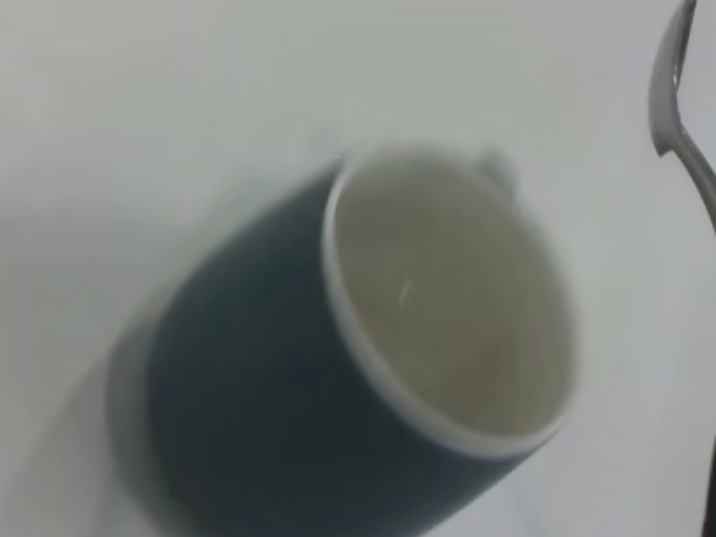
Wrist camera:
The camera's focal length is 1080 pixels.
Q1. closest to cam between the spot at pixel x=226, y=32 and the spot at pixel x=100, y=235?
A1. spot at pixel x=100, y=235

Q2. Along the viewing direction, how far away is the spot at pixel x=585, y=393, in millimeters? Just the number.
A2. 408

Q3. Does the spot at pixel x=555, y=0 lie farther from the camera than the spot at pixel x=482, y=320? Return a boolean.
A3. true

